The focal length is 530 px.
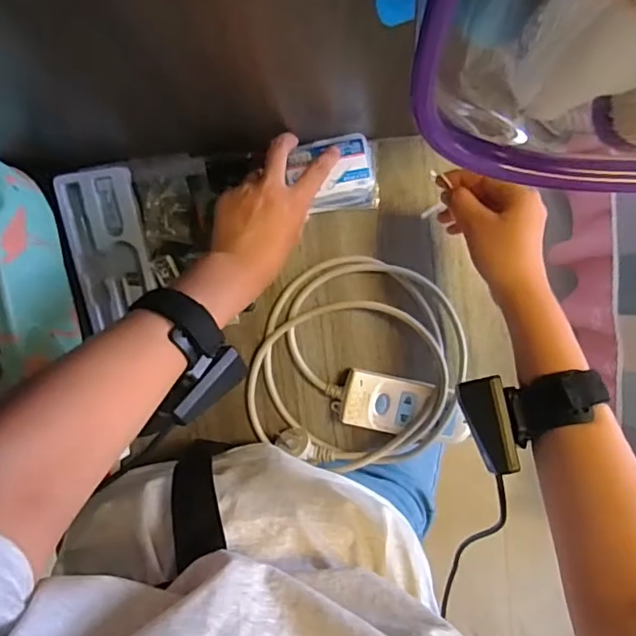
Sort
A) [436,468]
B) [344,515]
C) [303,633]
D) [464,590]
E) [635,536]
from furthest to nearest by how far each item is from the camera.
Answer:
[464,590] > [436,468] > [344,515] > [635,536] > [303,633]

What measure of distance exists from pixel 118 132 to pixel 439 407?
14.71 inches

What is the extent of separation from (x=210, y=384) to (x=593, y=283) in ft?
2.79

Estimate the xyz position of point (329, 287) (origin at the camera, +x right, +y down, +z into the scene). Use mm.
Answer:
(13, -26, 526)

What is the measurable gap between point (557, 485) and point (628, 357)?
703mm

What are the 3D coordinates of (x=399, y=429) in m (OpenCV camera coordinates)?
(0.080, 0.109, 0.498)

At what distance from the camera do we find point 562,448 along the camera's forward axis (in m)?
0.34

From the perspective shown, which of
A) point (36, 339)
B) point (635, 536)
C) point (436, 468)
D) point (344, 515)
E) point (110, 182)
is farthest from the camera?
point (436, 468)

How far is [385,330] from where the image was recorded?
1.710ft

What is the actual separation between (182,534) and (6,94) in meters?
0.35

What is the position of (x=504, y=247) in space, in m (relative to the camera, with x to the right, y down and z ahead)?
(0.134, -0.048, 0.378)

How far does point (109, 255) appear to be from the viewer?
0.49m

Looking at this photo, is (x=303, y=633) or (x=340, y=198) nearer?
(x=303, y=633)

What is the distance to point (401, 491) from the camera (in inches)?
21.77

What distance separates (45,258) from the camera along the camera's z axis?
454mm

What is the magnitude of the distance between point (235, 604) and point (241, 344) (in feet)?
1.01

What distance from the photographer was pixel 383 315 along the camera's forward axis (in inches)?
20.44

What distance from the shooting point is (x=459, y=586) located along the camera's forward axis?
1296mm

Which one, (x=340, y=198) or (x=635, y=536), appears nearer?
(x=635, y=536)

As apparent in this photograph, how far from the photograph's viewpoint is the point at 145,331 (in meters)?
0.35

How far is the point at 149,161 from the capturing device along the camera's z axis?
50.4 centimetres

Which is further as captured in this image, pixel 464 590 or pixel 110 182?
pixel 464 590

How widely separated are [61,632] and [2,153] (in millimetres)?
384
